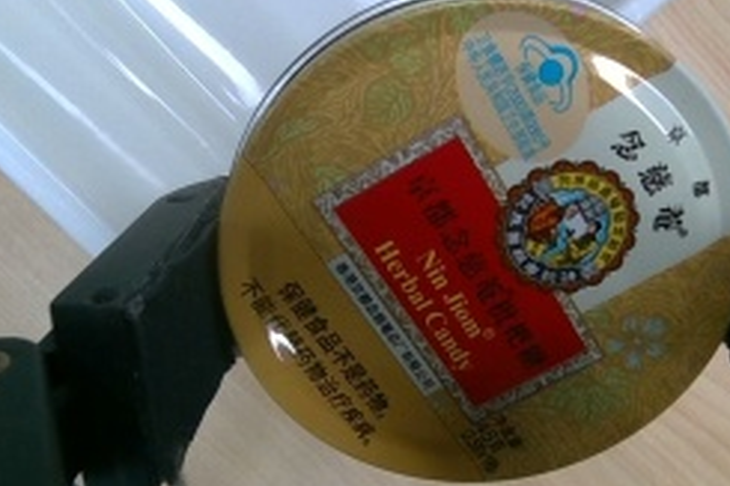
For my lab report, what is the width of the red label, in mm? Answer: 14 millimetres
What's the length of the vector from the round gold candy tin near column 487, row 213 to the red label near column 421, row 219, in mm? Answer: 8 millimetres
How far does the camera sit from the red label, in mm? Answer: 79 millimetres
